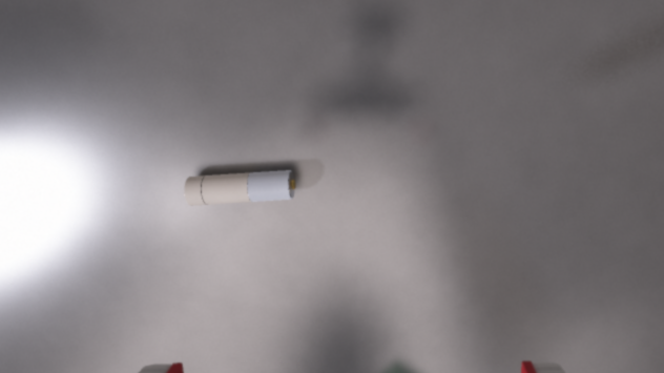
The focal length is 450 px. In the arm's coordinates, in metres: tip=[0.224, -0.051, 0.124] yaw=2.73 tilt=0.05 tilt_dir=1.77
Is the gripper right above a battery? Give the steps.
Battery: at (240, 187)
Going straight down, the gripper lands at: (365, 192)
Gap right in the image ≈ -0.059 m
Gap up in the image ≈ 0.009 m
Image right, in the arm's axes = (cos(yaw), sin(yaw)) = (cos(2.73), sin(2.73)) = (-0.916, 0.400)
Image up, in the arm's axes = (-sin(yaw), cos(yaw)) = (-0.400, -0.916)
Move = gap right * image right + gap up * image up = -0.059 * (-0.916, 0.400) + 0.009 * (-0.400, -0.916) = (0.050, -0.032) m
New position = tip + move = (0.224, -0.051) + (0.050, -0.032) = (0.274, -0.083) m
Length of the move = sqrt(0.050^2 + (-0.032)^2) = 0.059 m
Lined up (within 0.02 m)? 0.059 >= 0.02, so no
